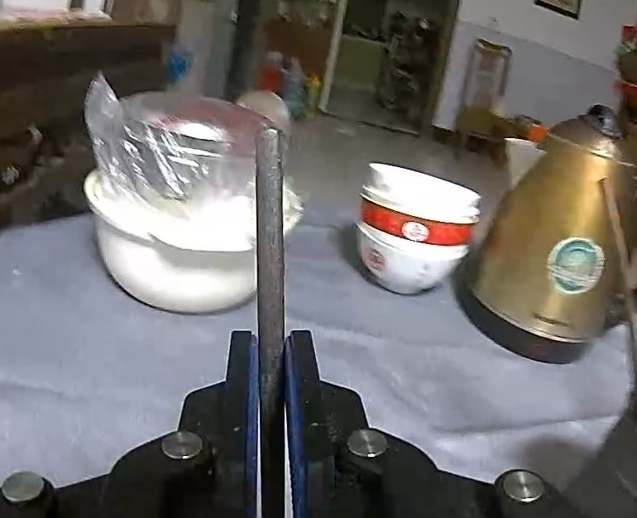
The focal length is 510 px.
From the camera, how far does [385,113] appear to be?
480.5cm

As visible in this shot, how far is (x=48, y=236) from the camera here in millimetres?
410

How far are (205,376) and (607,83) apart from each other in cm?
509.4

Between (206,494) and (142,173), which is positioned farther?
(142,173)

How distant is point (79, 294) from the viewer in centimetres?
35.0

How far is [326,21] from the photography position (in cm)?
423.5

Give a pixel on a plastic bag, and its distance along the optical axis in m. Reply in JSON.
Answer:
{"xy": [142, 155], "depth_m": 0.318}

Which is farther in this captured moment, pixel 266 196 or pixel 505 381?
pixel 505 381

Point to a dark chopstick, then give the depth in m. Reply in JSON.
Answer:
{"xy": [270, 227], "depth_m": 0.121}

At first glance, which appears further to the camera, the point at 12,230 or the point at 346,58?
the point at 346,58

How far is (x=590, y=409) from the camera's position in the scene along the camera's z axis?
35.2 centimetres

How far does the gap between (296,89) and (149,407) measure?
157.15 inches

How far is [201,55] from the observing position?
7.515 feet

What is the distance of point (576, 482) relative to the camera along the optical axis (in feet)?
0.864

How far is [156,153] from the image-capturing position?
0.317 m

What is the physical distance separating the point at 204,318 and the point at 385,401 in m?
0.143

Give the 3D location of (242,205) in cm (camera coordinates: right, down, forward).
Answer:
(-5.0, -3.5, 33.6)

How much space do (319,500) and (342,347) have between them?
0.299 metres

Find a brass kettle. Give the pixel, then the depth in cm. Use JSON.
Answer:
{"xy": [553, 243], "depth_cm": 39.5}

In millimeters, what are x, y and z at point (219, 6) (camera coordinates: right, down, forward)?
(-511, -1354, 2455)
